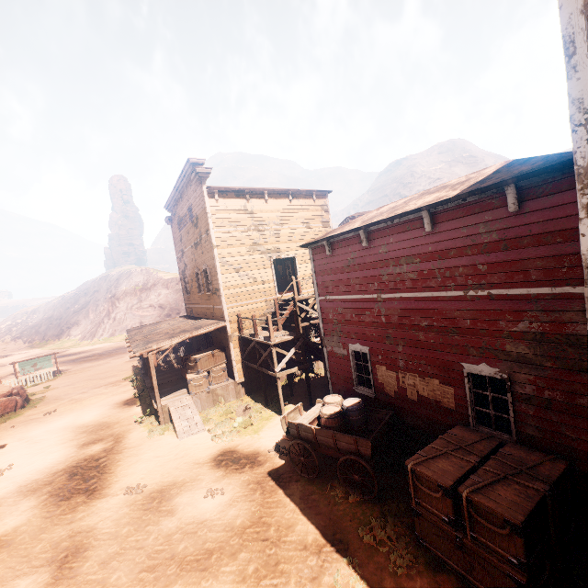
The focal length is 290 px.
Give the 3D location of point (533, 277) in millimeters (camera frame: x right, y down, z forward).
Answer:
(4509, -303, 5539)

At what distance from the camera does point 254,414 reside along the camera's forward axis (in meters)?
13.4

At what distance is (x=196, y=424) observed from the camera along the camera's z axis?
13.0 meters

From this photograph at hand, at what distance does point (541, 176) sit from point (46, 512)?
50.3 ft

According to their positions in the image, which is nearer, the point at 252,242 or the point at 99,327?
the point at 252,242

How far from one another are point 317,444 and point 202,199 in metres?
12.9

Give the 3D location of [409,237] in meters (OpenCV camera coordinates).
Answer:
(3.00, -1.47, 7.65)

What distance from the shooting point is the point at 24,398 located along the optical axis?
2061 cm

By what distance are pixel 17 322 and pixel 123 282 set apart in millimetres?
26555

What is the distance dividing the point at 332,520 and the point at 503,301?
6.43 metres

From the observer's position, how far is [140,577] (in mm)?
6449

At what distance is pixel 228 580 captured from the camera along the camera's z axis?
240 inches

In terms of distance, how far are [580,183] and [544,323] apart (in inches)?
151

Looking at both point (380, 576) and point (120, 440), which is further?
point (120, 440)

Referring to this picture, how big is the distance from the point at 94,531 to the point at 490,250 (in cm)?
1214

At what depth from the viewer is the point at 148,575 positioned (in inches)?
254

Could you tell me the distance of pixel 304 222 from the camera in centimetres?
1823

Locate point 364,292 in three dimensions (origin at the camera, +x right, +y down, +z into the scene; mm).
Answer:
(2237, -44, 9359)

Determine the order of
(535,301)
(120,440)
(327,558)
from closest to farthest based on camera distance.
1. (535,301)
2. (327,558)
3. (120,440)

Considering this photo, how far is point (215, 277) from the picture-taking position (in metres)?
15.8

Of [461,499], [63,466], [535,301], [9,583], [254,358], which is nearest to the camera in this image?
[461,499]

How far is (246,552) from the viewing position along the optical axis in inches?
262

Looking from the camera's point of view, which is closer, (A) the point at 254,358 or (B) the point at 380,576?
(B) the point at 380,576
